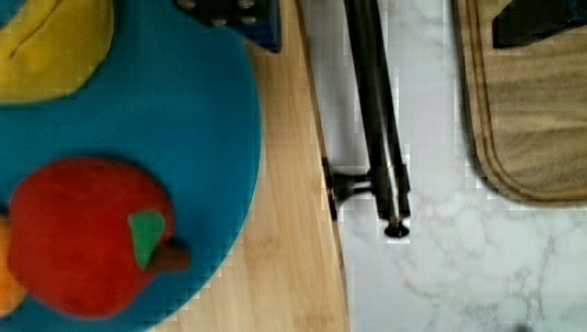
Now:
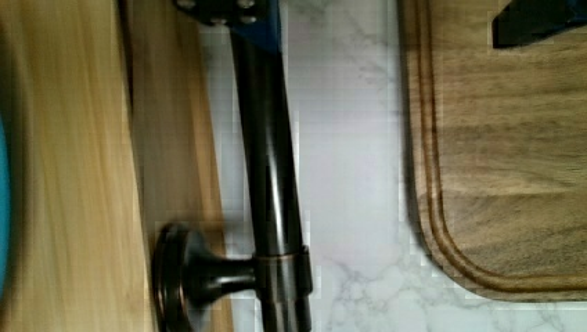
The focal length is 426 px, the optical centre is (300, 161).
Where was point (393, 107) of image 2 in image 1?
[451, 71]
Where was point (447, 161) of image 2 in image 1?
[496, 108]
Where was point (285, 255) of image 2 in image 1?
[390, 166]
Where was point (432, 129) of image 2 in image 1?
[483, 85]
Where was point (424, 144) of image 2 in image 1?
[478, 97]
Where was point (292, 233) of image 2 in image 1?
[395, 152]
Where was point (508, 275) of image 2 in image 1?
[546, 190]
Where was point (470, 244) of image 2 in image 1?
[515, 168]
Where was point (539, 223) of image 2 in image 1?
[567, 150]
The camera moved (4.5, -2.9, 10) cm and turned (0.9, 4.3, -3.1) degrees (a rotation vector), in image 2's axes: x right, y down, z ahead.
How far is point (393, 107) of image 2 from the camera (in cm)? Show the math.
In image 1: (451, 71)
Lens distortion: small
Corrected for the turn = (451, 71) rotated by (-0.9, -4.3, 3.1) degrees = (420, 87)
Parallax in x = 420 - 393 = 27 px
Pixels from centre = 420 - 300 = 120 px
Depth = (focal length * move right - pixels from centre * move ahead) / parallax = (426 * 4.5 - 120 * 10) / 27 = (1917 - 1200) / 27 = 717 / 27 = 26.6 cm
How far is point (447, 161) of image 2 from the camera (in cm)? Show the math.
In image 1: (496, 108)
Lens distortion: small
Corrected for the turn = (496, 108) rotated by (-0.9, -4.3, 3.1) degrees = (461, 126)
Parallax in y = 126 - 161 = -35 px
Pixels from centre = 126 - 161 = -35 px
Depth = (focal length * move down - pixels from centre * move ahead) / parallax = (426 * (-2.9) - (-35) * 10) / (-35) = (-1235.4 - (-350)) / (-35) = -885.4 / (-35) = 25.3 cm
